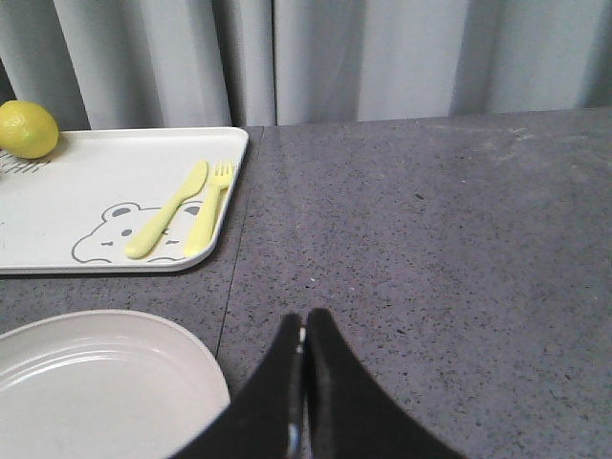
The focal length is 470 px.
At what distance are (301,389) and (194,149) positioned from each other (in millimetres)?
515

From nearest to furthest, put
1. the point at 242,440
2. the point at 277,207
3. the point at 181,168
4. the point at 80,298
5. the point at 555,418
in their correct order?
the point at 242,440 < the point at 555,418 < the point at 80,298 < the point at 277,207 < the point at 181,168

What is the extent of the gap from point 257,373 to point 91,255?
0.36 m

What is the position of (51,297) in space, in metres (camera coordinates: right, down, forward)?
(-0.196, 0.062, 0.370)

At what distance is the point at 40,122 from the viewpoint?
541 millimetres

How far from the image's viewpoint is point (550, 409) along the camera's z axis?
0.880 ft

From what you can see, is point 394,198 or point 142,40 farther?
point 142,40

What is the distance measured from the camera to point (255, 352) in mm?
314

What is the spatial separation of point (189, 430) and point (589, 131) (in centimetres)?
54.6

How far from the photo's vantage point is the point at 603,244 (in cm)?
38.7

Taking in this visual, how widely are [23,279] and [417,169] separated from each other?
386 mm

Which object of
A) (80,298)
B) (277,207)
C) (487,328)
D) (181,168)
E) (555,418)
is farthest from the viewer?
(181,168)

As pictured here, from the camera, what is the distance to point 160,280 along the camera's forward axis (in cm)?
37.9

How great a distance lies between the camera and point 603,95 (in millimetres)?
627

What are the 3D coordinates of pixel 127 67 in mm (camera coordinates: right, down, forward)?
(-229, -197, 619)

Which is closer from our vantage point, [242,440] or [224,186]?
[242,440]

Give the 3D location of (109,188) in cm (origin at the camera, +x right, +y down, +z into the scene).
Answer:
(-20.4, -3.1, 49.8)

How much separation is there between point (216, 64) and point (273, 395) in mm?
568

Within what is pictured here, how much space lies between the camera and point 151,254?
39.9cm

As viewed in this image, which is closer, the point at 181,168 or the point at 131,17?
the point at 181,168

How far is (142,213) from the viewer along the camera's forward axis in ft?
1.49

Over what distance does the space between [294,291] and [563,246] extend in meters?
0.22

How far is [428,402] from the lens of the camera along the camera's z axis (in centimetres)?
27.6
